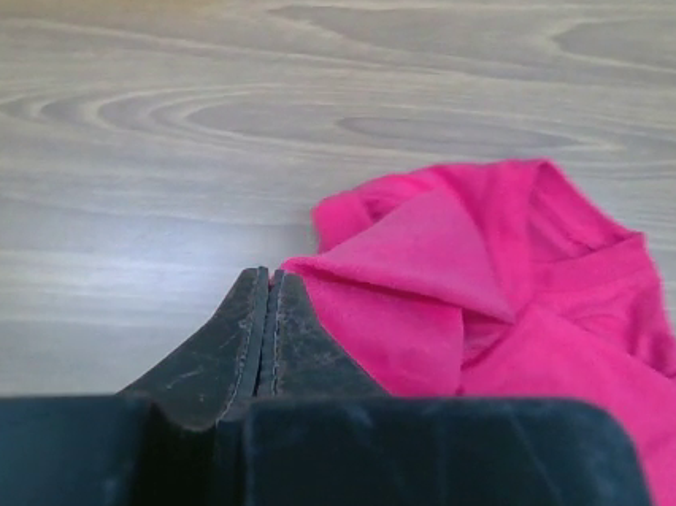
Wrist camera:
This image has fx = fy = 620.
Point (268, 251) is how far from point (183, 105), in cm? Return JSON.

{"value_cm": 10.8}

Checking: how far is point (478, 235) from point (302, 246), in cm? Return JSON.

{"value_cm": 10.5}

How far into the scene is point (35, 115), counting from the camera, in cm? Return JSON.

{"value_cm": 37.3}

